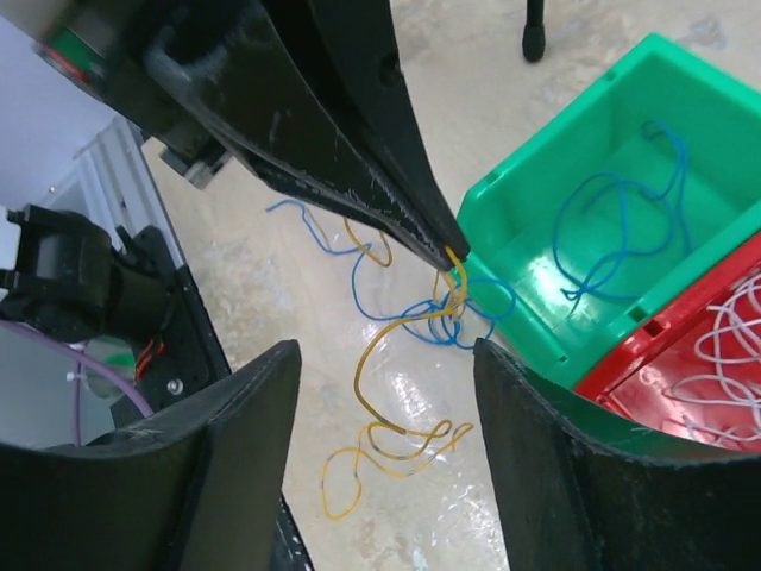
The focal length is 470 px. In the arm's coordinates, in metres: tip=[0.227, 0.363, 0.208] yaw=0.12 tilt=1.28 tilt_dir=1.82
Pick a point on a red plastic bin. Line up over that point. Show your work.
Red plastic bin: pixel (680, 320)
Spot straight below the gripper: (496, 416)
Gap right in the image ≈ 0.104 m
Gap up in the image ≈ 0.031 m
Image right, in the arm's axes = (cos(yaw), sin(yaw)) = (cos(0.12), sin(0.12)) = (0.993, 0.120)
Image up, in the arm's axes = (-sin(yaw), cos(yaw)) = (-0.120, 0.993)
Move = gap right × image right + gap up × image up = 0.104 × (0.993, 0.120) + 0.031 × (-0.120, 0.993) = (0.100, 0.043) m
Target = tip + move = (0.227, 0.363) + (0.100, 0.043) = (0.327, 0.406) m
Length of the move = √(0.100² + 0.043²) = 0.109 m
Lined up already (within 0.02 m)? 0.109 ≥ 0.02, so no
